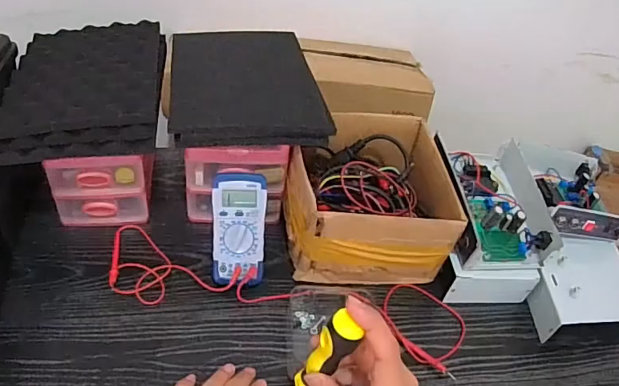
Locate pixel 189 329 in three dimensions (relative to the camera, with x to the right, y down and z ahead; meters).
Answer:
(-0.145, 0.164, 0.565)

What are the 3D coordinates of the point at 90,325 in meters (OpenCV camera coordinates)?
(-0.266, 0.158, 0.541)

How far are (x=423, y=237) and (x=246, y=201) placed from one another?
8.72 inches

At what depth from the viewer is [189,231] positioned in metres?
0.689

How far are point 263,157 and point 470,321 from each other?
1.180 ft

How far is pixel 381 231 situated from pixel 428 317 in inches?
5.99

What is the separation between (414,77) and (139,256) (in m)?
0.714

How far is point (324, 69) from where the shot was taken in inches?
38.49

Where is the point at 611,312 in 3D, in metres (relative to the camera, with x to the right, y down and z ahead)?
(0.467, 0.155, 0.630)

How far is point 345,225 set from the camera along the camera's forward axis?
57.0 cm

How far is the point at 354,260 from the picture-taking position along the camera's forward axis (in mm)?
613

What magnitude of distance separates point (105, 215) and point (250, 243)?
21.7 cm

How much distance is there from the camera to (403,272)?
63.2 centimetres

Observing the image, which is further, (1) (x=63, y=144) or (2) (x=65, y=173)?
(2) (x=65, y=173)

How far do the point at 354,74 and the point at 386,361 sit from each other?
0.757 m

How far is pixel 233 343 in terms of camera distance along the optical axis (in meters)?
0.563

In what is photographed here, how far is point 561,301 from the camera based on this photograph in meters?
0.627

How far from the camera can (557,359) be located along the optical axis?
2.075 ft

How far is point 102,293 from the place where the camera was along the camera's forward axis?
0.579 metres
